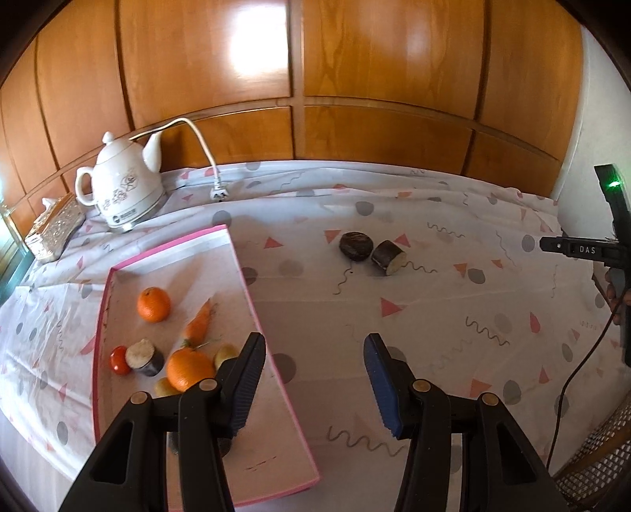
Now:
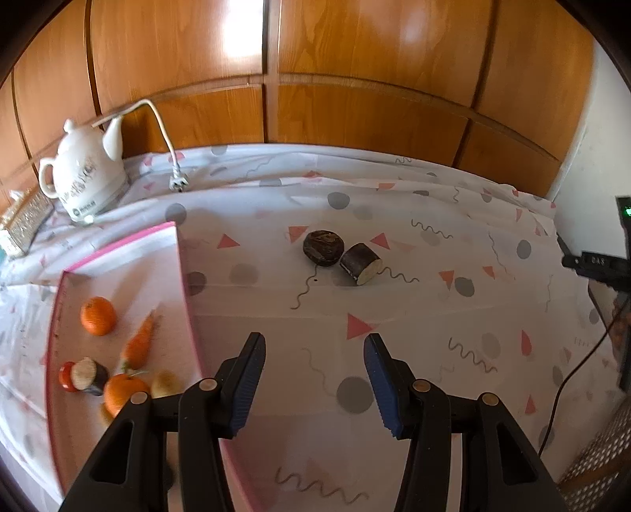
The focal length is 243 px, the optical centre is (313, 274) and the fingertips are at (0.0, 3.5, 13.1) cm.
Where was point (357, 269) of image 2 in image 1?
[386, 260]
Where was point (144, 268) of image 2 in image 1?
[195, 264]
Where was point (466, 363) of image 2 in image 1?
[482, 337]
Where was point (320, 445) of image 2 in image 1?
[365, 403]
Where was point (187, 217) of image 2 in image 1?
[232, 223]
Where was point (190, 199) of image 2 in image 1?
[233, 207]
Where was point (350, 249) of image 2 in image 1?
[379, 246]
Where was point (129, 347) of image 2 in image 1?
[191, 328]
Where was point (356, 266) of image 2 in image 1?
[385, 258]
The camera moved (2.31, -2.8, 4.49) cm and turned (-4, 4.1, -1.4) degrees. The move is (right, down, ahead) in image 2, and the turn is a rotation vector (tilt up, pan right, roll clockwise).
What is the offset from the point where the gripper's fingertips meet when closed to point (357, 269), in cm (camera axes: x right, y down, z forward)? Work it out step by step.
Match in image 1: (386, 260)
Lens distortion: small
Without the rotation = (386, 260) rotated by (4, -4.1, 1.4) degrees = (368, 245)
Parallax in y = 245 - 269 = -24 px
Pixels from centre = 245 - 274 = -29 px
Depth = (focal length * move down - pixels from centre * move ahead) / parallax = (243 * (-2.8) - (-29) * 4.49) / (-24) = (-680.4 - (-130.21)) / (-24) = -550.19 / (-24) = 22.9 cm
Right of the camera = (x - centre x) * depth / focal length = (357 - 313) * 22.9 / 243 = 4.1 cm
Down from the camera = (y - centre y) * depth / focal length = (269 - 274) * 22.9 / 243 = -0.5 cm
From the fingertips = (right, down, depth) - fingertips = (4.1, -0.5, 22.9) - (0.0, 3.5, 13.1) = (4.1, -4.0, 9.8) cm
Between the fingers? no
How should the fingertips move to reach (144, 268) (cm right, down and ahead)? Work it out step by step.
Match in image 1: (195, 264)
Lens distortion: too large to triangulate
Depth by eye ≈ 22.9 cm
Right of the camera ≈ -19.4 cm
Down from the camera ≈ -0.7 cm
From the fingertips = (right, down, depth) - fingertips = (-19.4, -0.7, 22.9) - (0.0, 3.5, 13.1) = (-19.4, -4.2, 9.8) cm
Between the fingers? no
